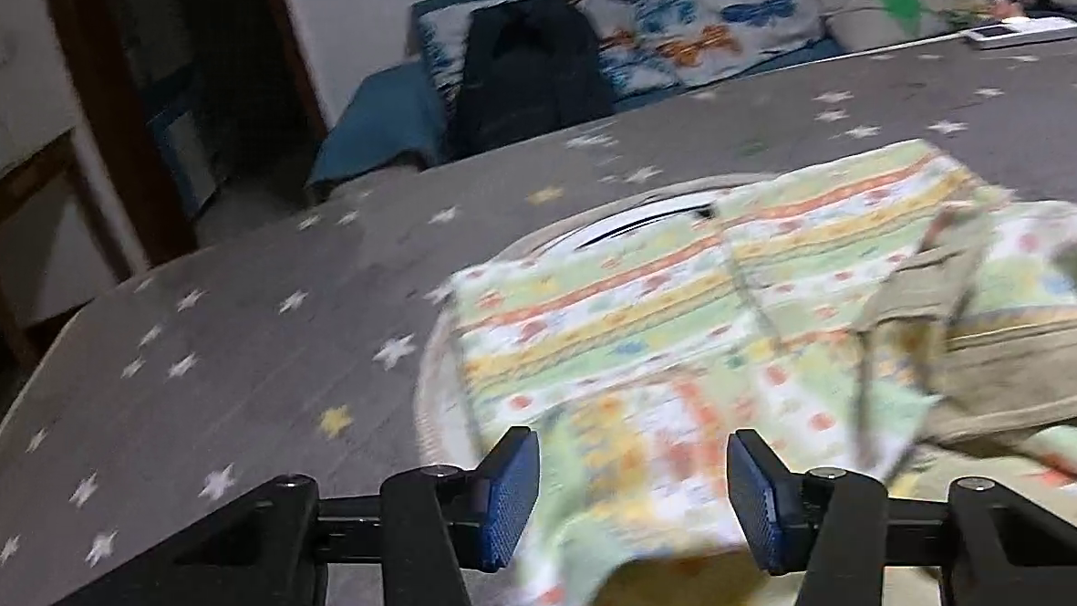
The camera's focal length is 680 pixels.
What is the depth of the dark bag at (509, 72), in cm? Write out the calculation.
Actual span ≈ 31.2 cm
Edge pixels: (460, 86), (597, 47)
Span in pixels = sqrt((597 - 460)^2 + (86 - 47)^2) = 142 px
Depth = focal length * actual span / span in pixels = 680 * 31.2 / 142 = 149.4 cm
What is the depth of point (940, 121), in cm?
49.9
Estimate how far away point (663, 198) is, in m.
0.47
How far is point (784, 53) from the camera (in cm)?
183.1
